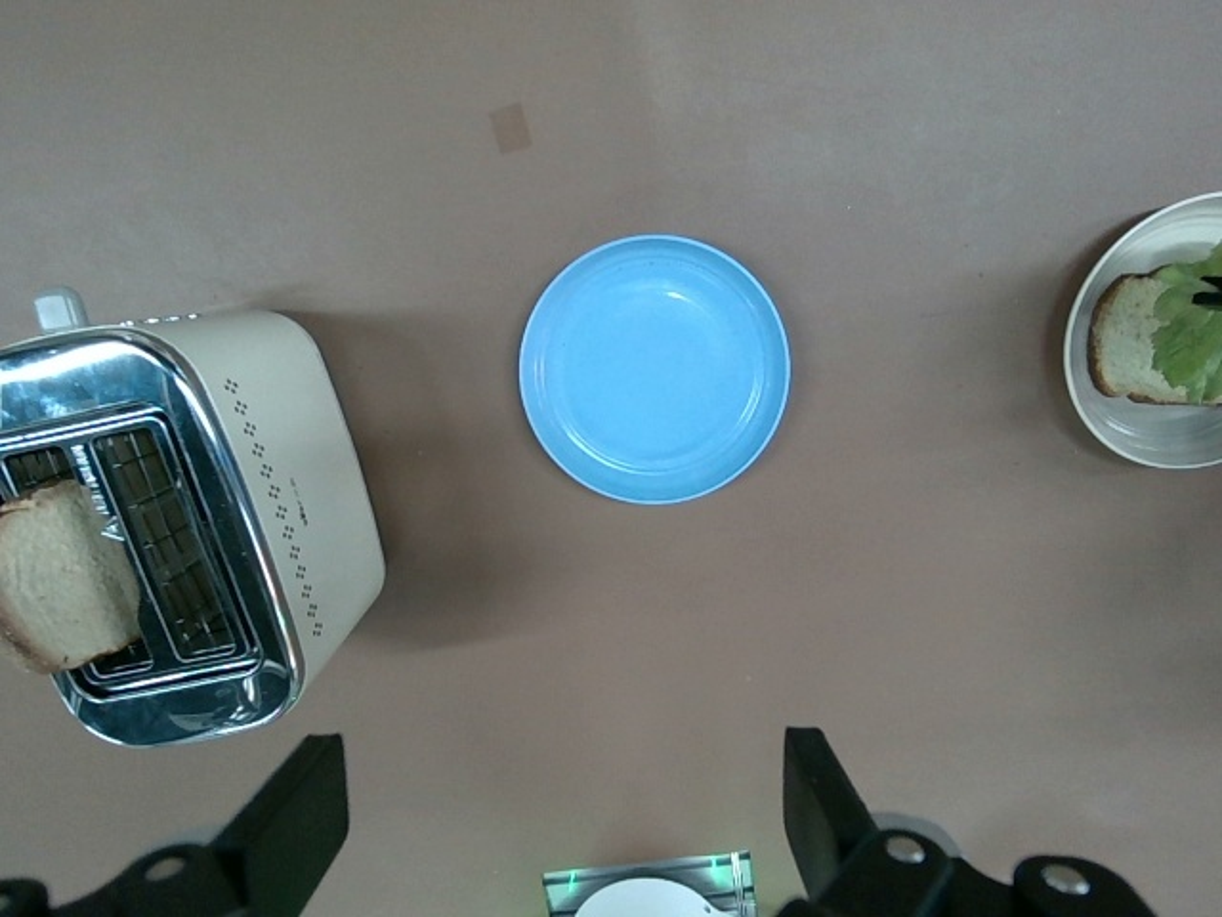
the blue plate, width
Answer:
19.7 cm
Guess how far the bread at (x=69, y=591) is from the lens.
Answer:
40.7 cm
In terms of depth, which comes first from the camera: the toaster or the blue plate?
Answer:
the toaster
